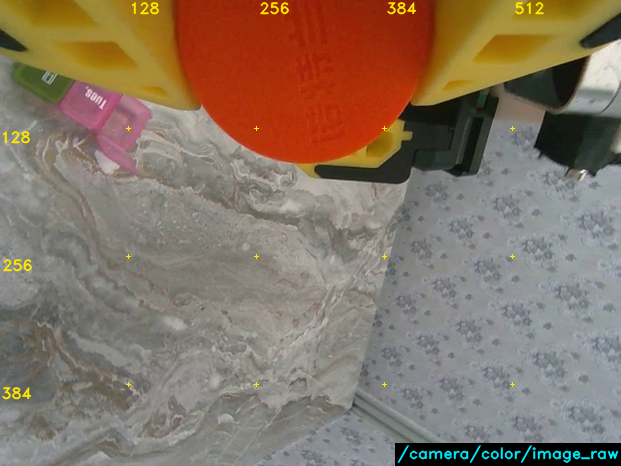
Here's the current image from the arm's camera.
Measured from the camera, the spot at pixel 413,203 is 767 mm away.
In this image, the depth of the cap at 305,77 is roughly 78 mm.
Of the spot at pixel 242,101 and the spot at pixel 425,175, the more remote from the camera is the spot at pixel 425,175.
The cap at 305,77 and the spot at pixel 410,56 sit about 21 mm from each other.
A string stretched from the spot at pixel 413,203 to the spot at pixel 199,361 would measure 516 mm.
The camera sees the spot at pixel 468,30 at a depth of 63 mm.
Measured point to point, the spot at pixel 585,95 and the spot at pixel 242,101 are 80 mm apart.
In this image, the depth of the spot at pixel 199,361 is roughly 439 mm.
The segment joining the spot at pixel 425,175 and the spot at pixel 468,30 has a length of 726 mm.
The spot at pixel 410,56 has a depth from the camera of 75 mm.
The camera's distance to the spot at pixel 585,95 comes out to 88 mm.
